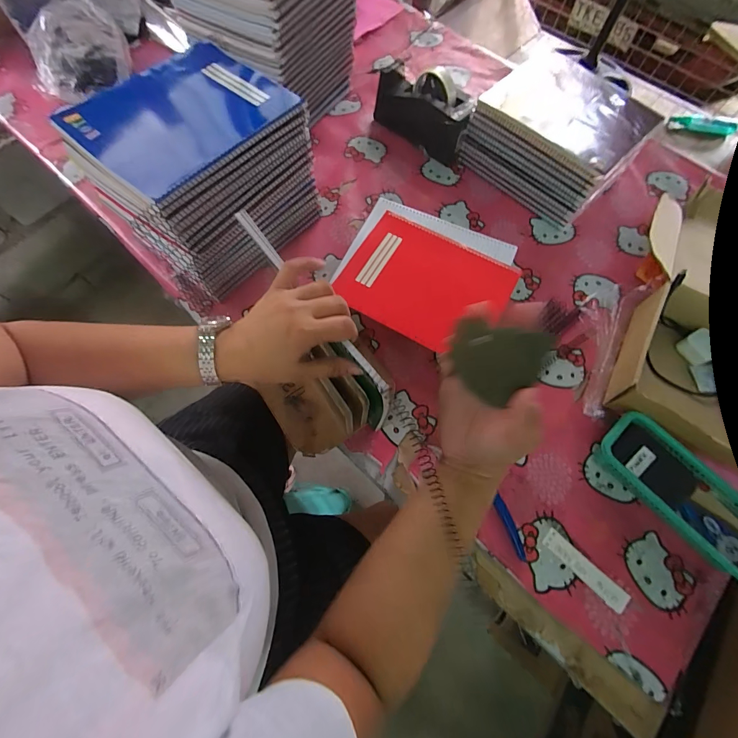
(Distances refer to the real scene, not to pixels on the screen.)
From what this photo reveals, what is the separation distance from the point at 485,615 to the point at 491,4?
2012 millimetres

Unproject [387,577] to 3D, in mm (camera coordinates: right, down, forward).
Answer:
(16, 183, 307)

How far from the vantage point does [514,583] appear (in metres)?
0.43

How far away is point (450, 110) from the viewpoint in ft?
1.98

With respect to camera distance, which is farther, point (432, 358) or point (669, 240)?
point (669, 240)

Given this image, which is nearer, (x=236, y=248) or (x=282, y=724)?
(x=282, y=724)

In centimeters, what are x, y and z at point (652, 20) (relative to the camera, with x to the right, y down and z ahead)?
(97.3, -119.7, 119.6)

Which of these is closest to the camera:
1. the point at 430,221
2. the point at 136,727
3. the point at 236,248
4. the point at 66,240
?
the point at 136,727

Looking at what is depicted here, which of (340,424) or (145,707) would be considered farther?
(340,424)

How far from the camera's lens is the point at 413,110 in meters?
0.65

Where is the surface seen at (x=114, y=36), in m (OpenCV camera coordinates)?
(-0.503, -0.657, 0.688)

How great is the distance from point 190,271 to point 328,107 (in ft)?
1.64

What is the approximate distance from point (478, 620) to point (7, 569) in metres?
1.08

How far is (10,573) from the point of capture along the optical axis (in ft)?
0.52

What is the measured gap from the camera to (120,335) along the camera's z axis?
12.98 inches

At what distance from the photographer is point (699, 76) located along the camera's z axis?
48.09 inches

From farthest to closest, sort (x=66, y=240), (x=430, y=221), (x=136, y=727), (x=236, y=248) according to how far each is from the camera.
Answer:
(x=66, y=240) > (x=430, y=221) > (x=236, y=248) > (x=136, y=727)

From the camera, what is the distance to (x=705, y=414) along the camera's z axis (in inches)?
19.54

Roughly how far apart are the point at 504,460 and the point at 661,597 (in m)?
0.34

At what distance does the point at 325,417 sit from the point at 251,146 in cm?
36.8

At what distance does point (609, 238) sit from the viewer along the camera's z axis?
0.63 m

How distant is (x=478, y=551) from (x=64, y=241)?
1470 mm

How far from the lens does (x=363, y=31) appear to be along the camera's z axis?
84.1 centimetres
